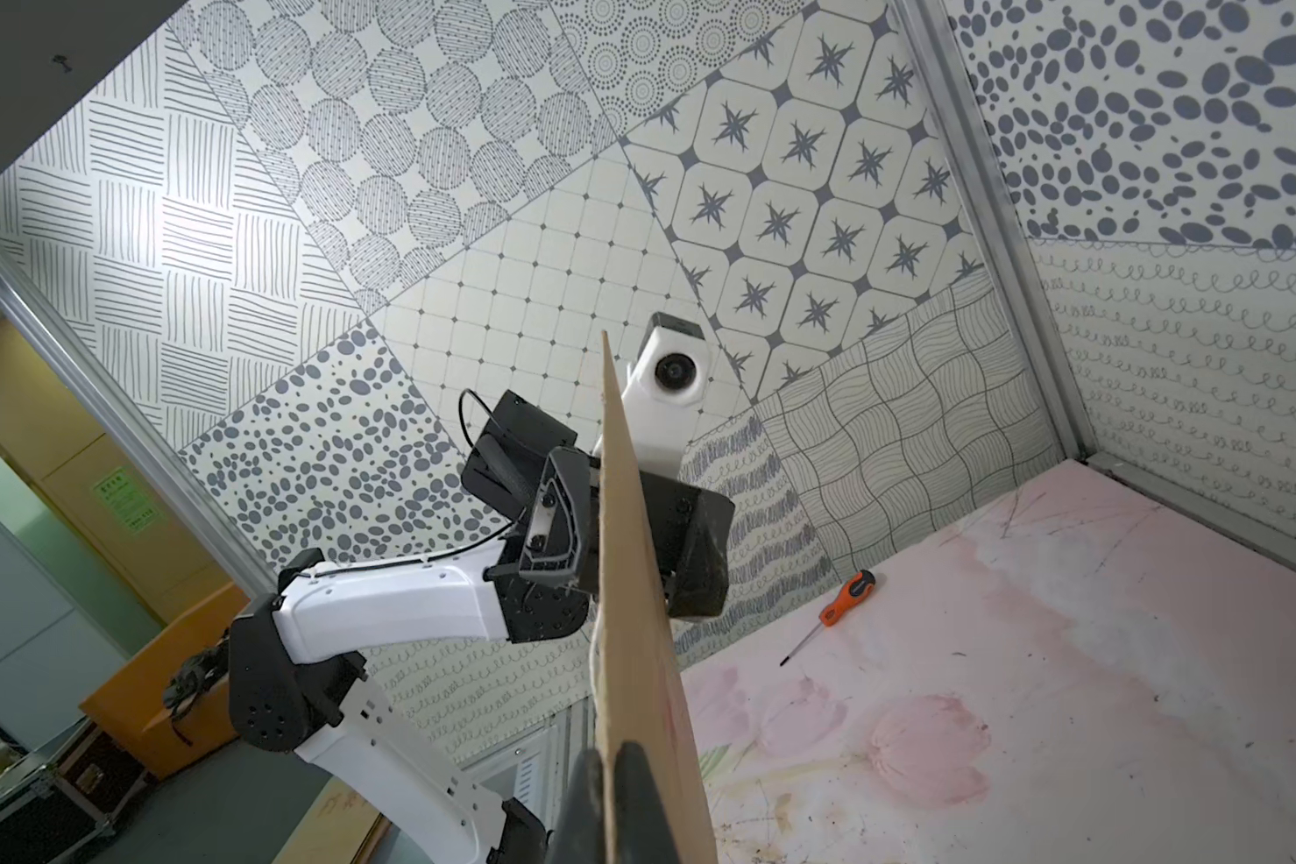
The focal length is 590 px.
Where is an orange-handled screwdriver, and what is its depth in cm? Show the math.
Pixel: (858, 587)
Edge pixels: (781, 665), (872, 574)
Apparent size = √((872 - 781)² + (665 - 574)²) = 129 px
Physical size ≈ 15.5 cm
Distance = focal length × physical size / apparent size = 590 × 15.5 / 129 = 70.9 cm
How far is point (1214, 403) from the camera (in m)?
0.54
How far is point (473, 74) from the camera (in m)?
0.63
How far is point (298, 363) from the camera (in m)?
0.73
